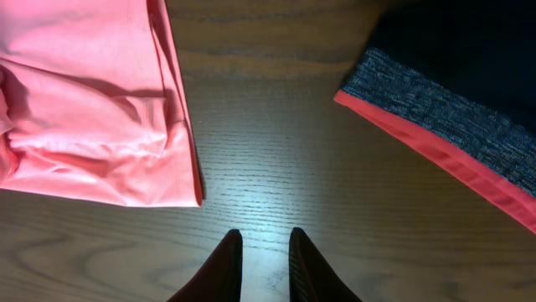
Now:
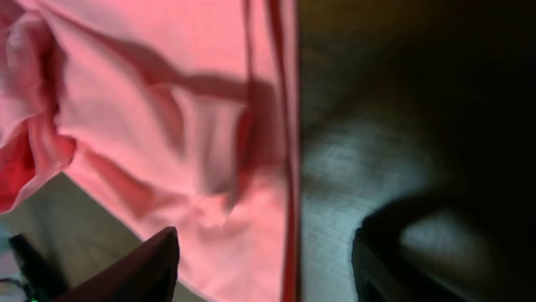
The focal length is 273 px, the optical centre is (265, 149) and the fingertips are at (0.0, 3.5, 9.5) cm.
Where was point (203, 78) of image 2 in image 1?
[140, 91]
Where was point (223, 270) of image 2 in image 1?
[162, 184]
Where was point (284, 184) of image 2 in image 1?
[185, 130]
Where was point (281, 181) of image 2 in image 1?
[184, 129]
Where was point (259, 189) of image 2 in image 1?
[174, 135]
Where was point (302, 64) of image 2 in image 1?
[183, 80]
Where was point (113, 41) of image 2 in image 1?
[76, 78]
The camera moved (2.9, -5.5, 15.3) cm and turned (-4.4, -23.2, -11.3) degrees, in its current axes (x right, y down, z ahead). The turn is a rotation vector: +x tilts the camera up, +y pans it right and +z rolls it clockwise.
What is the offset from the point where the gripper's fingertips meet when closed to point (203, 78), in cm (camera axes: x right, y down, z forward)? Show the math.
In image 1: (140, 91)
Lens distortion: small
Corrected for the turn = (140, 91) rotated by (4.4, 23.2, 11.3) degrees = (271, 63)
Disparity in x = 271 − 203 = 68 px
Pixels from centre = 271 − 265 = 6 px
Depth = (focal length × move right − pixels from centre × move ahead) ÷ disparity = (273 × 2.9 − 6 × 15.3) ÷ 68 = (791.7 − 91.8) ÷ 68 = 699.9 ÷ 68 = 10.3 cm
Right of the camera = (x − centre x) × depth ÷ focal length = (203 − 265) × 10.3 ÷ 273 = -2.3 cm
Down from the camera = (y − centre y) × depth ÷ focal length = (78 − 149) × 10.3 ÷ 273 = -2.7 cm
From the fingertips = (right, down, depth) − fingertips = (-2.3, -2.7, 10.3) − (0.0, 3.5, 9.5) = (-2.3, -6.2, 0.8) cm
Is that point where the fingertips would close? no
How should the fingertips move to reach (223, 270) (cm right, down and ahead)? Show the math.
In image 1: (162, 184)
Lens distortion: small
Corrected for the turn = (162, 184) rotated by (4.4, 23.2, 11.3) degrees = (274, 152)
Disparity in y = 152 − 270 = -118 px
Pixels from centre = 152 − 149 = 3 px
Depth = (focal length × move down − pixels from centre × move ahead) ÷ disparity = (273 × (-5.5) − 3 × 15.3) ÷ (-118) = (-1501.5 − 45.9) ÷ (-118) = -1547.4 ÷ (-118) = 13.1 cm
Right of the camera = (x − centre x) × depth ÷ focal length = (223 − 265) × 13.1 ÷ 273 = -2.0 cm
Down from the camera = (y − centre y) × depth ÷ focal length = (270 − 149) × 13.1 ÷ 273 = 5.8 cm
From the fingertips = (right, down, depth) − fingertips = (-2.0, 5.8, 13.1) − (0.0, 3.5, 9.5) = (-2.0, 2.3, 3.6) cm
Is that point where the fingertips would close? no
